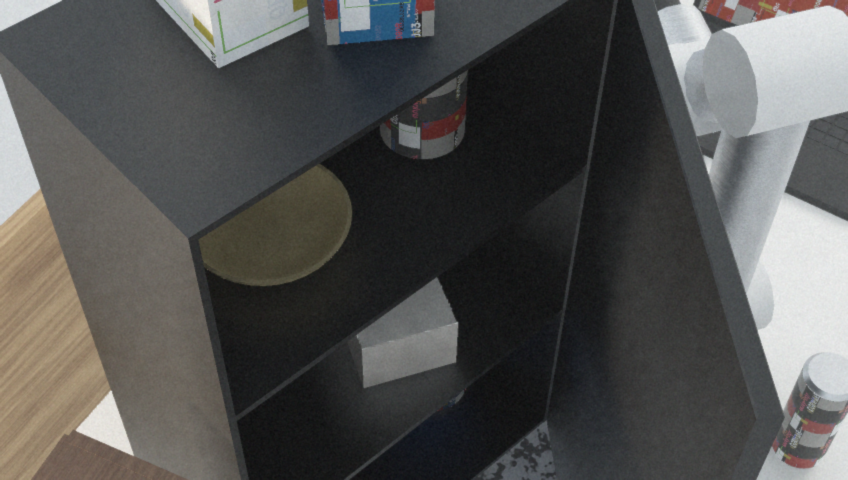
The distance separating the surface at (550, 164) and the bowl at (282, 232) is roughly 21 centimeters.
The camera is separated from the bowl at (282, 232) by 89 centimeters.
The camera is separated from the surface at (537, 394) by 121 centimeters.
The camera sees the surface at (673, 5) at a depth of 112 centimeters.
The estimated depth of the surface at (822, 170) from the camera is 144 centimeters.
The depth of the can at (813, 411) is 112 centimeters.
